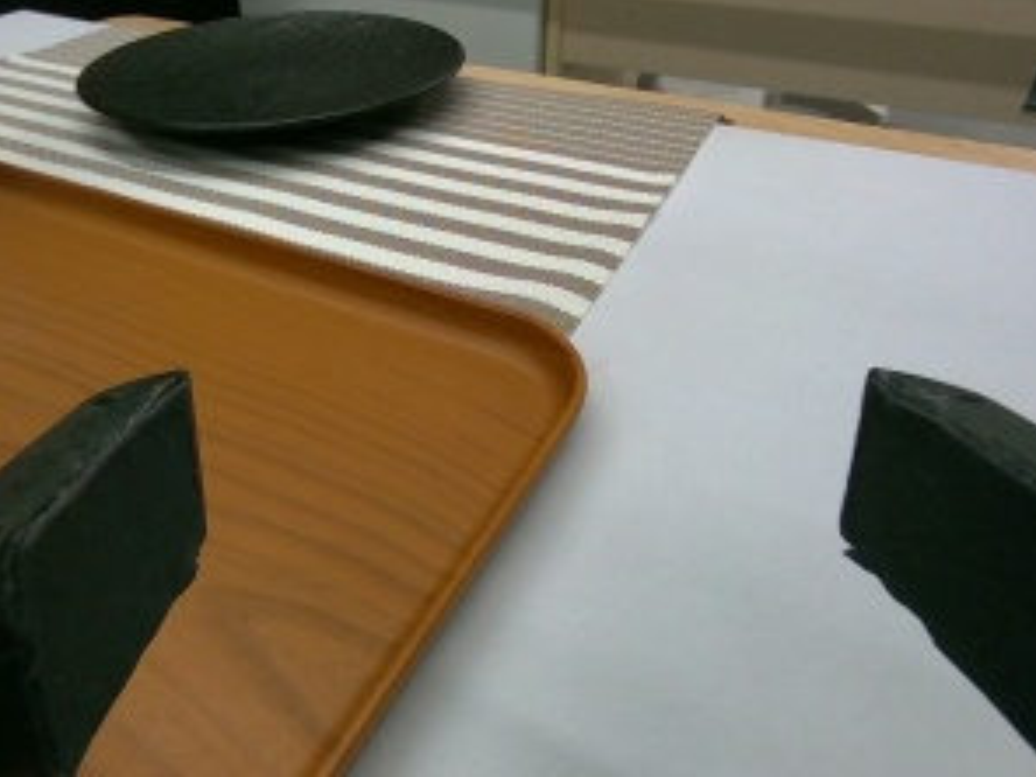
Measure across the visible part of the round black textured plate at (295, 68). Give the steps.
Physical size ≈ 20.4 cm
Edges: (78, 91), (465, 54)
Size in the image = √((465 − 78)² + (91 − 54)²) = 389 px
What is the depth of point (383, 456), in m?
0.200
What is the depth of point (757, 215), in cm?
31.0
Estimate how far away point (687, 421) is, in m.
0.212
